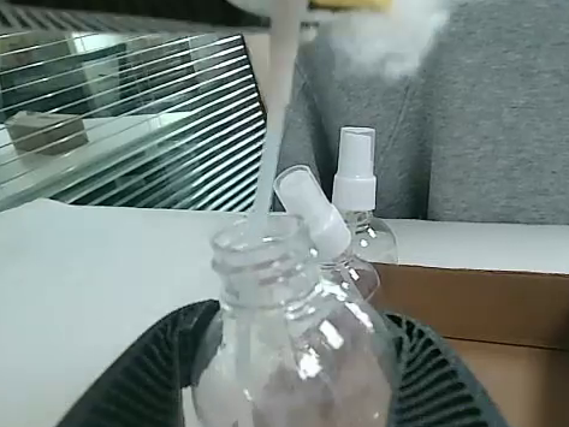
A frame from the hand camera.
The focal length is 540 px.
* **the spot at x=347, y=178 vs the open bottle @ x=294, y=404 nearer camera:** open bottle @ x=294, y=404
* **closer to viewer the spot at x=60, y=386 vs the spot at x=112, y=417:** spot at x=112, y=417
* **the spot at x=366, y=184 observed depth (millimeters):** 287
* **the spot at x=496, y=161 depth (millimeters):** 478
* **the spot at x=452, y=9 distance to camera (millimeters):** 446
* **the spot at x=496, y=161 distance from the open bottle @ x=294, y=404 (millimeters):** 424
